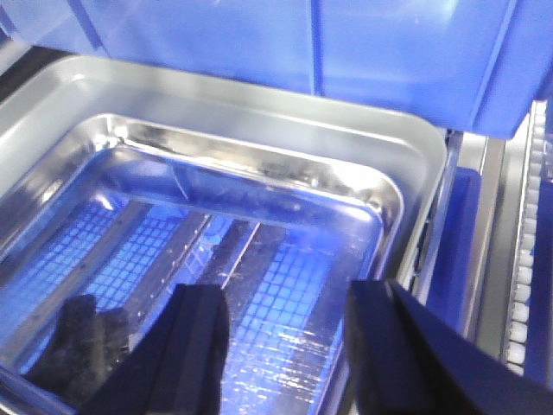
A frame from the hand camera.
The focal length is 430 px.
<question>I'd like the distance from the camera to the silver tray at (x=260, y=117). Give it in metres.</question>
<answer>0.301 m</answer>
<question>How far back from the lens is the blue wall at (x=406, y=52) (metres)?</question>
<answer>0.238 m</answer>
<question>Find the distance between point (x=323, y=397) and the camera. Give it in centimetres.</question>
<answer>19.9 cm</answer>
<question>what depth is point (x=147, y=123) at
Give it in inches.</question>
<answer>12.3 in</answer>
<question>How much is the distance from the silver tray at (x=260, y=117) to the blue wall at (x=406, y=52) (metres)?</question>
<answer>0.108 m</answer>
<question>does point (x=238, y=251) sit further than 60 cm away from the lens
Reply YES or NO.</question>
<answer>NO</answer>
